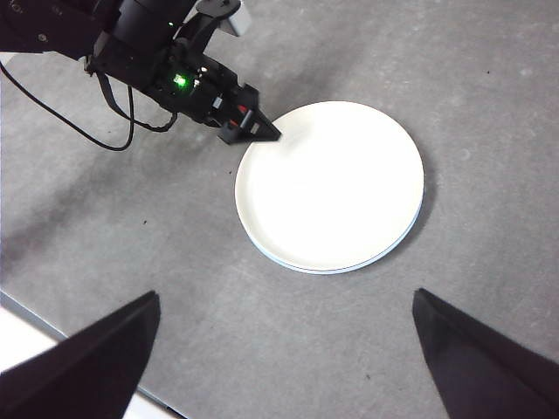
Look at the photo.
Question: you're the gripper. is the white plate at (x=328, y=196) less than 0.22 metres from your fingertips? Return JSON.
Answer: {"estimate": false}

